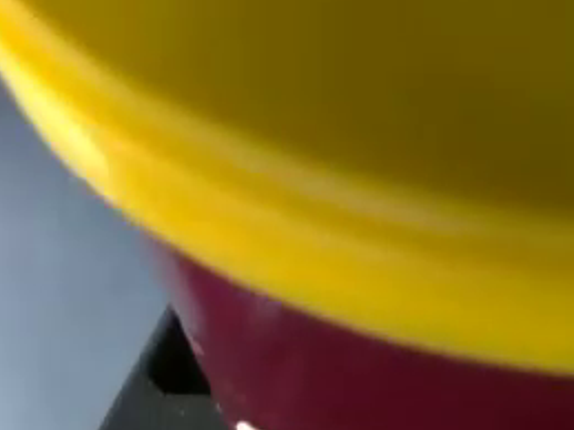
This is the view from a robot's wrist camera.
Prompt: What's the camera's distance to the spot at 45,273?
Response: 32.9 cm

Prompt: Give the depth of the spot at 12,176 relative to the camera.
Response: 36.4 cm

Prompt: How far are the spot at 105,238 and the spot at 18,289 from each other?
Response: 4.1 cm

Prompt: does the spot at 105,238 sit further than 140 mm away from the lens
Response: yep

